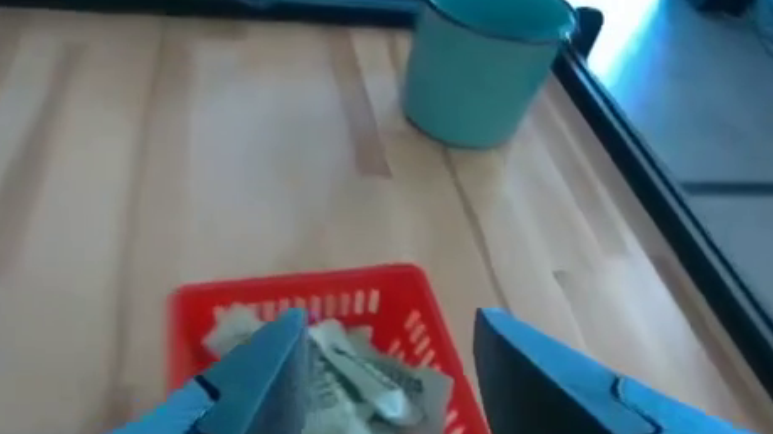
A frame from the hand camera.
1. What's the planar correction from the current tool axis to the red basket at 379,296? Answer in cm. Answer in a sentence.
Move the gripper 0.2 cm to the right and 5.8 cm down.
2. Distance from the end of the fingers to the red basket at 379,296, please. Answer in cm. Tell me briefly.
The gap is 14.8 cm.
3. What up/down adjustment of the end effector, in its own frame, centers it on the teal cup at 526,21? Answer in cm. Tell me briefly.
Shift 6.7 cm up.
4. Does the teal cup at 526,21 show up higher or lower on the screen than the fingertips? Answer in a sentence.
The teal cup at 526,21 is higher in the picture.
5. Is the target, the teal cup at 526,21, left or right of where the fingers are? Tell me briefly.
right
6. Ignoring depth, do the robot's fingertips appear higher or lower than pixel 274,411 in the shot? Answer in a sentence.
The robot's fingertips are higher in the shot.
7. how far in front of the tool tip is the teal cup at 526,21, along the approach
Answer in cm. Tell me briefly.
32.7 cm from the fingertips.
